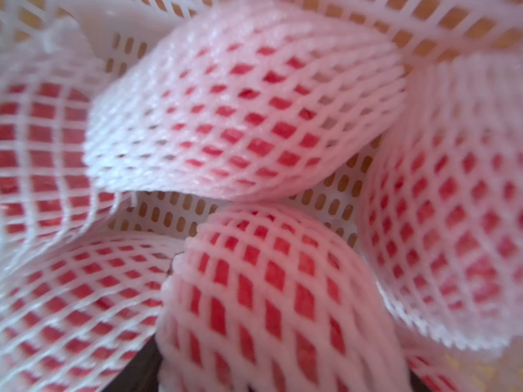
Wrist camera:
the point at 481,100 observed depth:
7 cm
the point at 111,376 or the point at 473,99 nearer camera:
The point at 473,99
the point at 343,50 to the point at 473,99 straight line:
4 cm
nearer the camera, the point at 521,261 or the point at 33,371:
The point at 521,261
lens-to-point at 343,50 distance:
7 cm
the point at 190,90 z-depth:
7 cm
